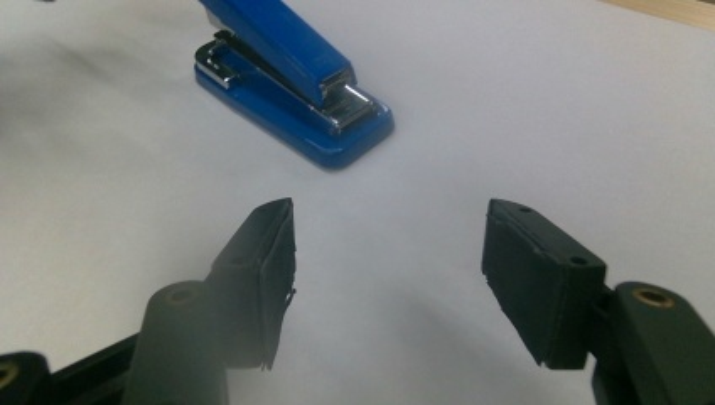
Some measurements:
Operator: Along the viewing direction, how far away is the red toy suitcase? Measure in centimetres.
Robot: Not in this picture
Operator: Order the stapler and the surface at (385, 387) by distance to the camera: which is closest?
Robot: surface at (385, 387)
